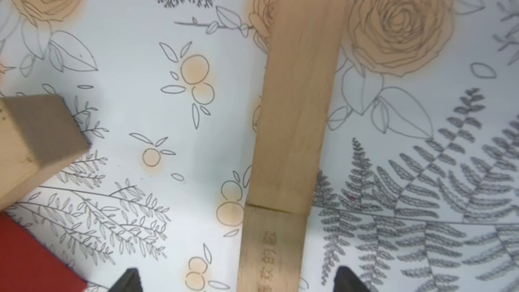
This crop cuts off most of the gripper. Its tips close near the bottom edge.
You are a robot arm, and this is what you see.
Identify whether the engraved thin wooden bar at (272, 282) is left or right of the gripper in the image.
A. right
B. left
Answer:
A
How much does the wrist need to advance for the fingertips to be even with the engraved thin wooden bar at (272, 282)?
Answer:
1.2 cm
